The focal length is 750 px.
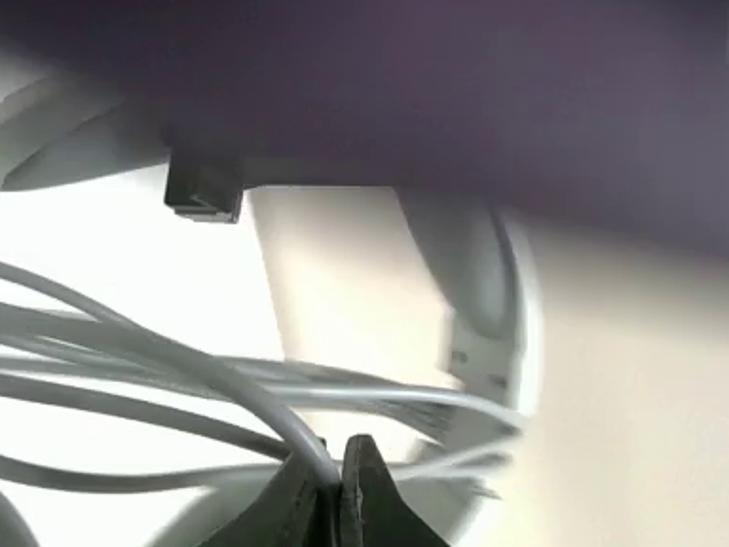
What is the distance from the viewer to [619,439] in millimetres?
548

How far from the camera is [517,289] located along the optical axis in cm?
21.9

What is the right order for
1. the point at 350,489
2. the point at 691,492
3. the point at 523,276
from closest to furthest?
the point at 350,489, the point at 523,276, the point at 691,492

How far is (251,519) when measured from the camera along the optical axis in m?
0.095

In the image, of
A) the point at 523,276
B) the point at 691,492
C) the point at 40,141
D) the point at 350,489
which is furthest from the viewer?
the point at 691,492

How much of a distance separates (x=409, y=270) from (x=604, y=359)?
172mm

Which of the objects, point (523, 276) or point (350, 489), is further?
point (523, 276)

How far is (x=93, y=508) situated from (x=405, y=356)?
276 mm

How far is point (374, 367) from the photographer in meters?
0.655

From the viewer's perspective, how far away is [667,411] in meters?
0.528

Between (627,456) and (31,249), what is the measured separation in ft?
1.450

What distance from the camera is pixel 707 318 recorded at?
1.665 feet

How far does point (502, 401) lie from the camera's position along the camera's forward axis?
0.778 feet

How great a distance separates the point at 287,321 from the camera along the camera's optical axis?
2.265 feet

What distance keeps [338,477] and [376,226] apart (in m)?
0.525

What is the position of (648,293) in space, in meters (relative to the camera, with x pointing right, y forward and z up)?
(0.199, 0.525, -0.014)

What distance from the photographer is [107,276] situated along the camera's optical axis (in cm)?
53.4

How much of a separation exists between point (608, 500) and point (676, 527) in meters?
0.051

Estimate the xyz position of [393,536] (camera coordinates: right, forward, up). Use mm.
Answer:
(4, 88, -32)

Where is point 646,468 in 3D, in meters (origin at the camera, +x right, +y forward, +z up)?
(0.208, 0.539, -0.143)

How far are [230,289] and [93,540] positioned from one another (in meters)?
0.234

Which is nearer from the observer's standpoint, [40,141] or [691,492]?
[40,141]
